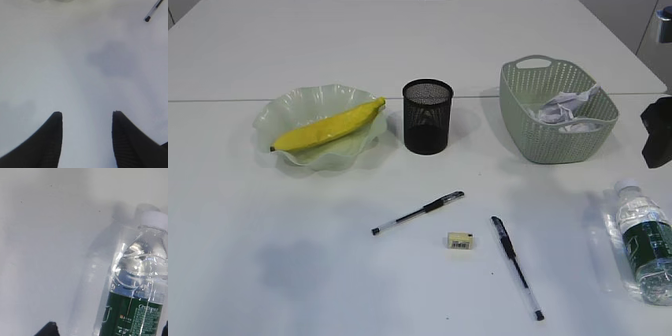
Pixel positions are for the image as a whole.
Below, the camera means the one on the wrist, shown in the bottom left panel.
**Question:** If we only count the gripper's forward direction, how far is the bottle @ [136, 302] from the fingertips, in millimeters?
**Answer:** 105mm.

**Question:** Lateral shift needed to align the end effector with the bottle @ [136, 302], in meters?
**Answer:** 0.028m to the right.

